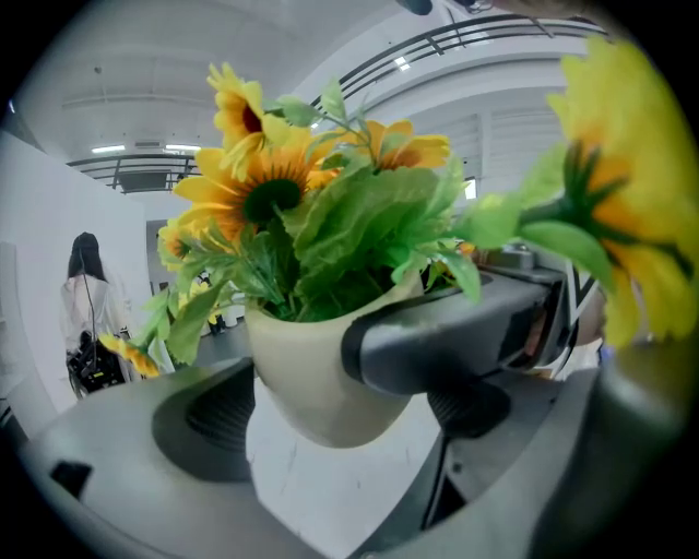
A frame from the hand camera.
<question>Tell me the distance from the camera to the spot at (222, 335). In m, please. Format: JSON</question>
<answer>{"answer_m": 3.24}</answer>
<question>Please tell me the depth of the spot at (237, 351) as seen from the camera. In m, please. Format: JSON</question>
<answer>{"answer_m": 2.79}</answer>
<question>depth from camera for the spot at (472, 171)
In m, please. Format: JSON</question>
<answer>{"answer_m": 2.14}</answer>
